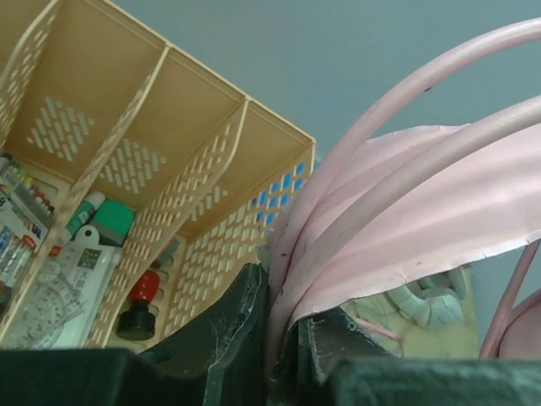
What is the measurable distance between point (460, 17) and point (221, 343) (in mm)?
695

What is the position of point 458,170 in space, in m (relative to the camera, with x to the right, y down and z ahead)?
(0.043, -0.008, 0.097)

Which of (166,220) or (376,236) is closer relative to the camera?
(376,236)

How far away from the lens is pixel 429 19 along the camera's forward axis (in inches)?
25.28

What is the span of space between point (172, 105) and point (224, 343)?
367 millimetres

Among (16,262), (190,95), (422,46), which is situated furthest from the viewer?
(422,46)

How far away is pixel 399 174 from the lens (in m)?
0.088

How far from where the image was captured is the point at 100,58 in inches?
15.13

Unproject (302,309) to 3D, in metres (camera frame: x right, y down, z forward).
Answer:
(0.007, 0.023, 0.094)

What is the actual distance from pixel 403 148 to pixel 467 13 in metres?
0.639

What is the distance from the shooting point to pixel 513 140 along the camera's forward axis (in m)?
0.099

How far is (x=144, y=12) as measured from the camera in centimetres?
72.0

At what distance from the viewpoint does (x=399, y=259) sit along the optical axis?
0.294ft

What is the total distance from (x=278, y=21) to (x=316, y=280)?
670mm

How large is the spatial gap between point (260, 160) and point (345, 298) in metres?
0.383

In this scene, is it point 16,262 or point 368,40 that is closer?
point 16,262

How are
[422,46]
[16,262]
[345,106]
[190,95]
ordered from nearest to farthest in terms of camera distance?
[190,95] → [16,262] → [422,46] → [345,106]

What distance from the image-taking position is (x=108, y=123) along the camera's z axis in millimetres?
448

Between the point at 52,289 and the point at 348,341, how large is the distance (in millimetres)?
466

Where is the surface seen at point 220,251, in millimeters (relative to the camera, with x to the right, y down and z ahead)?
(-56, 55, 502)

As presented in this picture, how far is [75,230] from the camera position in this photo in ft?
1.667

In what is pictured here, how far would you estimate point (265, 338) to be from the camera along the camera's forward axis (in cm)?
10.2

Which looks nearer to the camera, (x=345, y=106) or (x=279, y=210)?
(x=279, y=210)
